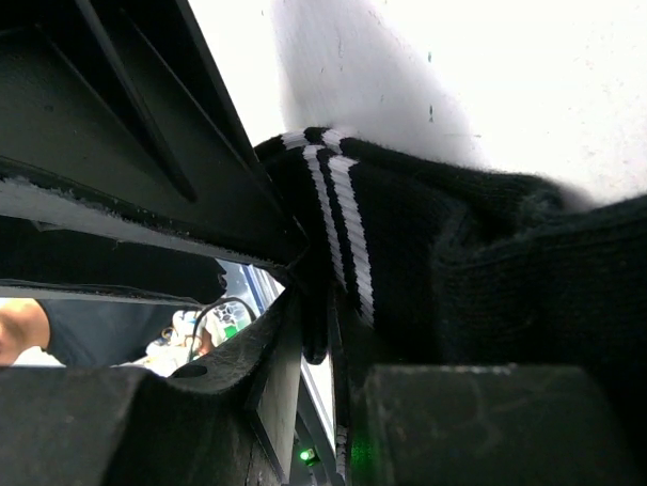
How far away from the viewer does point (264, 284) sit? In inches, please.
12.5in
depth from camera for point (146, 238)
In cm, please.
9.2cm
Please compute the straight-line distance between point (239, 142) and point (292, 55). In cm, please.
3.8cm
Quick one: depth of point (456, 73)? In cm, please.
6.9cm
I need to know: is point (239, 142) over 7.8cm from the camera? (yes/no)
Yes
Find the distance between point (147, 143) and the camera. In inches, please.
3.6in
